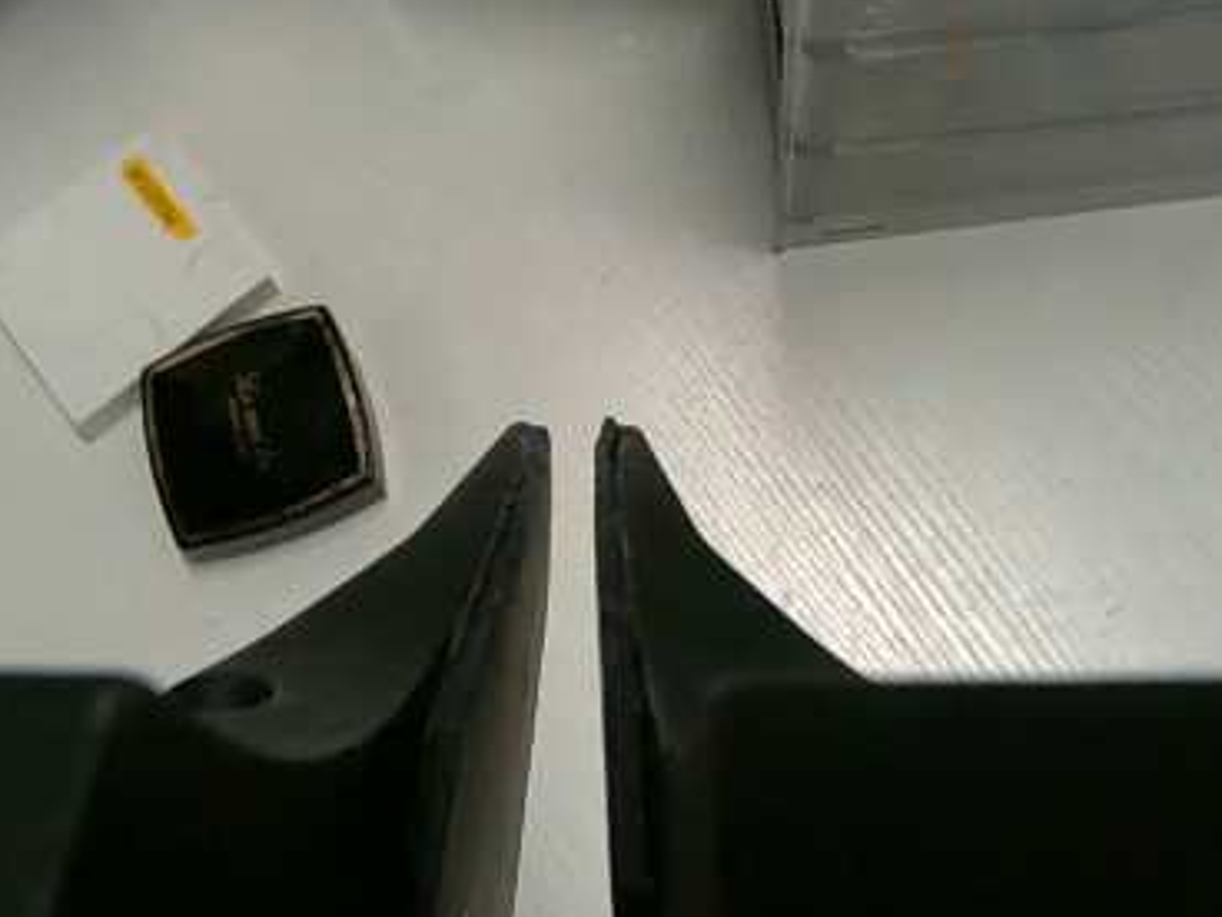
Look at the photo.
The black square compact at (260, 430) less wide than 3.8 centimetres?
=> No
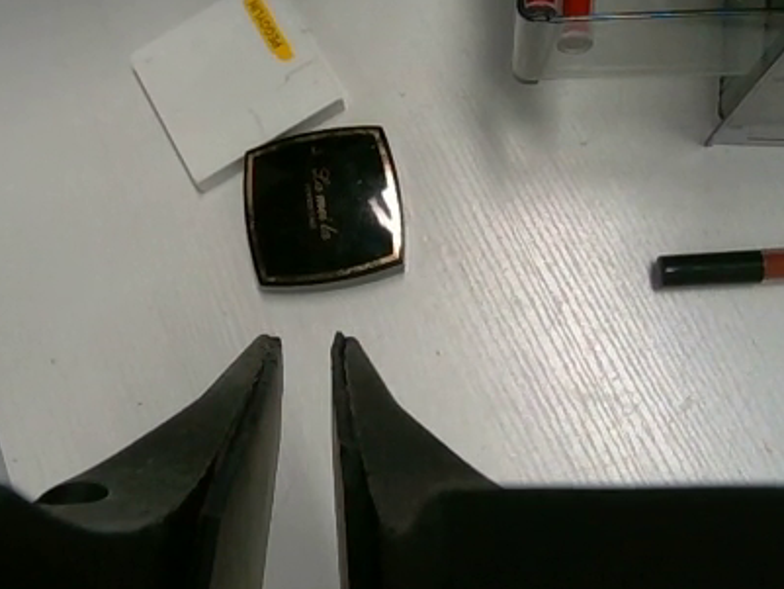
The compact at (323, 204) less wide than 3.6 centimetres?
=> No
